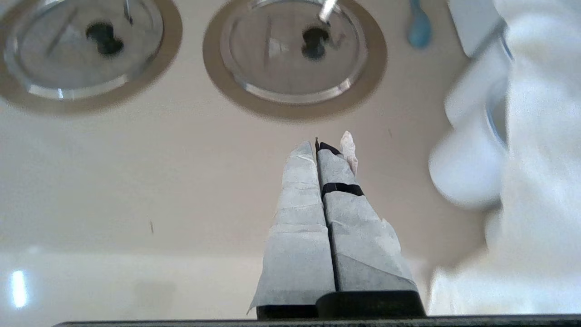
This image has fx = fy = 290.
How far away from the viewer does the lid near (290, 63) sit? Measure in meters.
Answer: 0.479
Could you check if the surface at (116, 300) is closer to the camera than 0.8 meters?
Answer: Yes
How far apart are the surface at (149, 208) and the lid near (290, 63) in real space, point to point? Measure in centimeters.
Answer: 30.6
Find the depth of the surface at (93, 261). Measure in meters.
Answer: 0.352
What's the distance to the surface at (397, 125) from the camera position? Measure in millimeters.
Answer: 447
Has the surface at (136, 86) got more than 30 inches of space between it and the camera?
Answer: No
